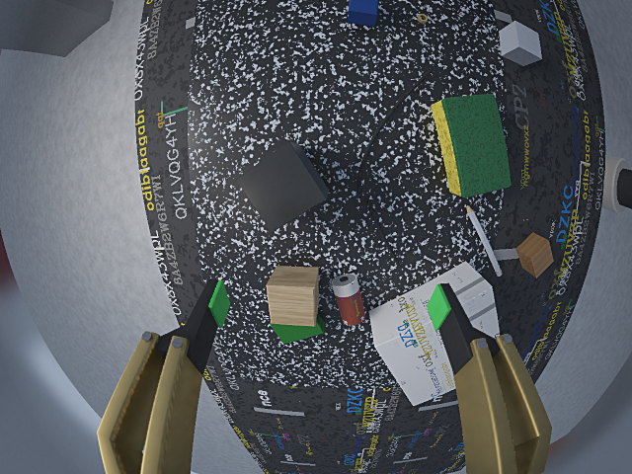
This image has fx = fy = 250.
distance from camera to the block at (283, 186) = 18.1 centimeters
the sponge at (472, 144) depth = 17.2 centimeters
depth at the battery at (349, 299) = 23.6 centimeters
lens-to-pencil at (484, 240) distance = 22.3 centimeters
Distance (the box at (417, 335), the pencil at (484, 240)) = 12.5 centimeters
